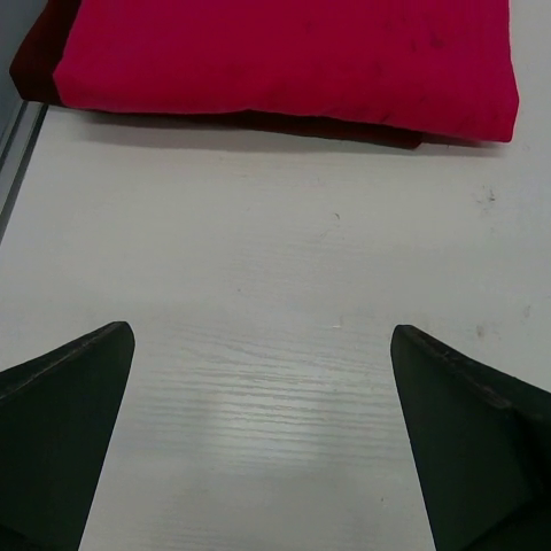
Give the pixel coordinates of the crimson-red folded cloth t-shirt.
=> (282, 52)
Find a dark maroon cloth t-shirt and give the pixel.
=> (32, 63)
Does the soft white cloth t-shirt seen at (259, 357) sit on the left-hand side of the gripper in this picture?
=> I can't see the soft white cloth t-shirt here.
